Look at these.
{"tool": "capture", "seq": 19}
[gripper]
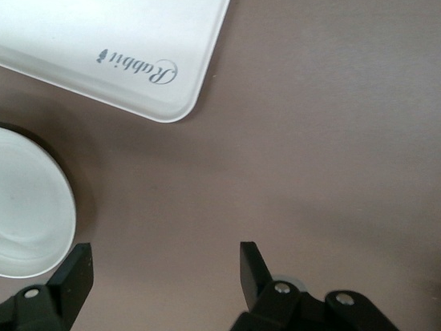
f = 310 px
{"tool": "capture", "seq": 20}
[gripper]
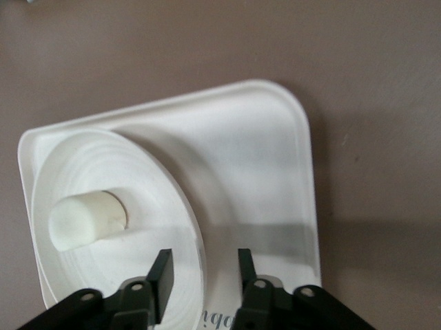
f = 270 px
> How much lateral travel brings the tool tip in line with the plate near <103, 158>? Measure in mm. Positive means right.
-94
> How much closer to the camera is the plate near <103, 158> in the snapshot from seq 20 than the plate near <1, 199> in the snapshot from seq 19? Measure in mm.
158
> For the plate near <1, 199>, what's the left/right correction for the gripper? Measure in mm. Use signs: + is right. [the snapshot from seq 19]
-224
